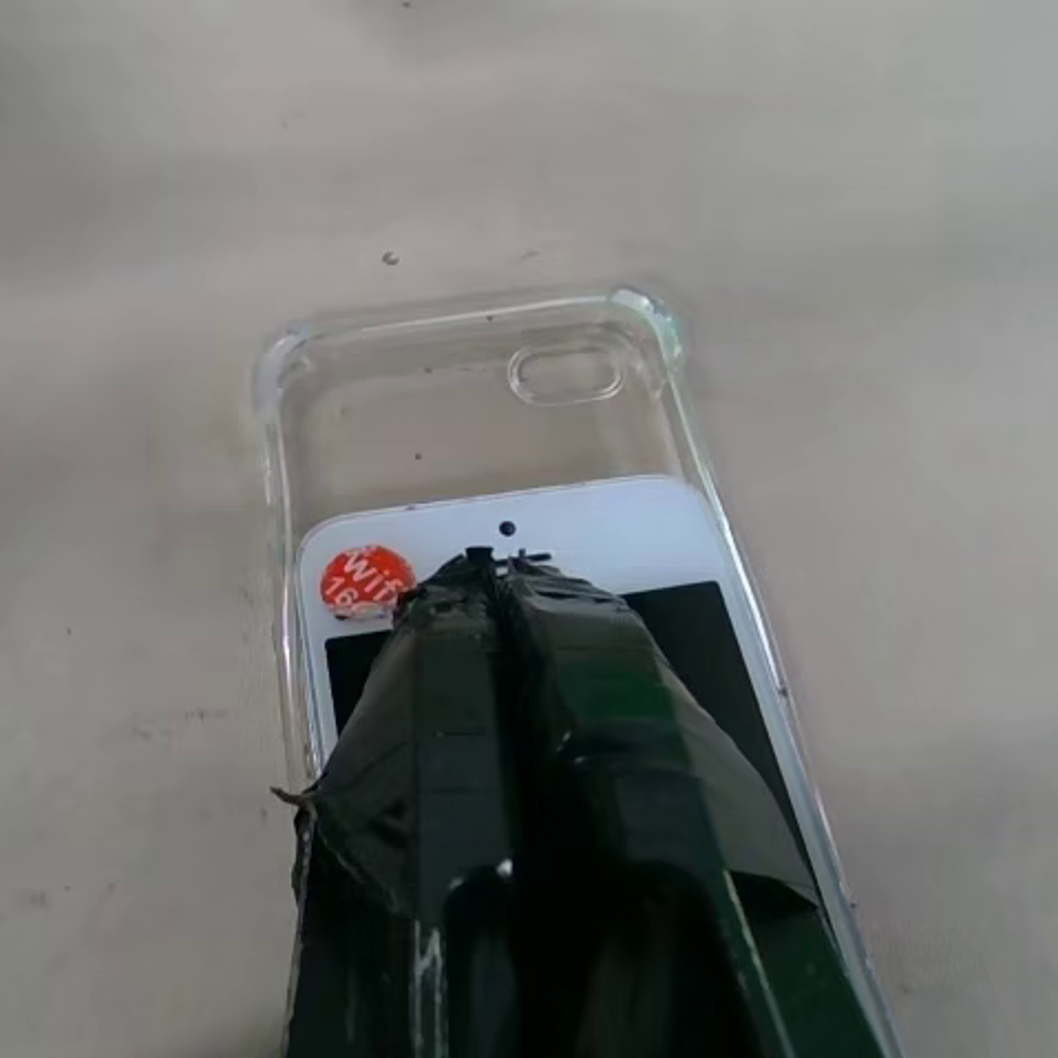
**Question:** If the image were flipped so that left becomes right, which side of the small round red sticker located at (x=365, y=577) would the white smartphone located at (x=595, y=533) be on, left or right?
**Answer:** Left

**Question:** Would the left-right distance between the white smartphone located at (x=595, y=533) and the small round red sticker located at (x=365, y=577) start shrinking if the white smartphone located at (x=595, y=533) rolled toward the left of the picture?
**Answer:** Yes

